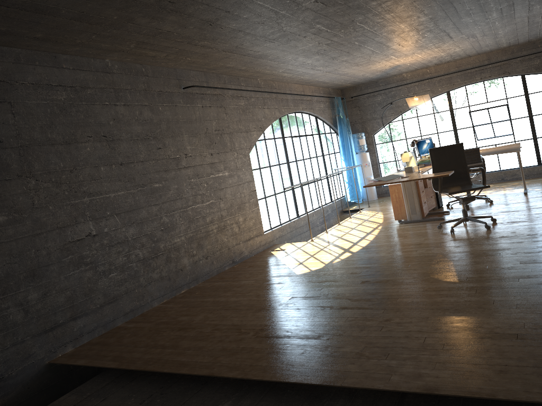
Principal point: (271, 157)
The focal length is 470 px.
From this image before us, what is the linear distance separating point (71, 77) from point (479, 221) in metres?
4.64

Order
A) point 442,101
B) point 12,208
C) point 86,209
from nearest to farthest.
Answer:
point 12,208
point 86,209
point 442,101

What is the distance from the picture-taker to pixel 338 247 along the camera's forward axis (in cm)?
585

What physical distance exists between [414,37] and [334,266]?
334 cm

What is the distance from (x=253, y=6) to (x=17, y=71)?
1999mm

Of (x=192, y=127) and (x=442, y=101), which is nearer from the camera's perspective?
(x=192, y=127)

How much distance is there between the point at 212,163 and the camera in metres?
5.89

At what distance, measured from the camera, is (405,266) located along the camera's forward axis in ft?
14.6

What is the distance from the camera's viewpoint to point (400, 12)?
4942 mm

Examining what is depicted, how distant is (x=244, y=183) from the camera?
21.1 ft

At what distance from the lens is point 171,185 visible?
5.18m

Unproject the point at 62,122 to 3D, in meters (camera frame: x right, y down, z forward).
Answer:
(-1.83, -0.31, 4.09)

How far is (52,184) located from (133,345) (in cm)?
148

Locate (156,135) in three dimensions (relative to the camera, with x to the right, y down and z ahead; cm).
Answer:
(-125, -25, 510)

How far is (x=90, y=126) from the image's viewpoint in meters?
4.35

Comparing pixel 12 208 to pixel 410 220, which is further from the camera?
pixel 410 220

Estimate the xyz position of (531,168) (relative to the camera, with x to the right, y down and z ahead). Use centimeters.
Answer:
(492, 21, 881)

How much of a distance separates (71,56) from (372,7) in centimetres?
289

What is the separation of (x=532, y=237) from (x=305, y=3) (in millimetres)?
3204

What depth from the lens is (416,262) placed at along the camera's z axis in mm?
4519

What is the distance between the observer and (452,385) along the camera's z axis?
225cm

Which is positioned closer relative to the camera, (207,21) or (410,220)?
(207,21)

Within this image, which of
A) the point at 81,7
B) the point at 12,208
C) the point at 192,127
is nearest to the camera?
the point at 81,7
